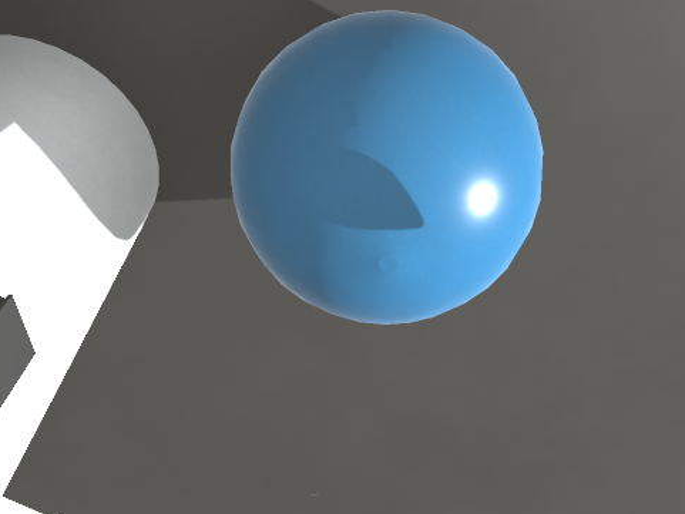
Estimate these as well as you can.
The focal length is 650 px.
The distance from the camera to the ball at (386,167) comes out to 109 mm.
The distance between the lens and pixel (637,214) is 186 mm.
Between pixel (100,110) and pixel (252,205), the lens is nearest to pixel (252,205).
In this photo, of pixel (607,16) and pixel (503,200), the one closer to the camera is pixel (503,200).
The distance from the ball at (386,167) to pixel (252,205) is 30 mm.
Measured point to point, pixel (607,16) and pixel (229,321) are 145 mm apart.
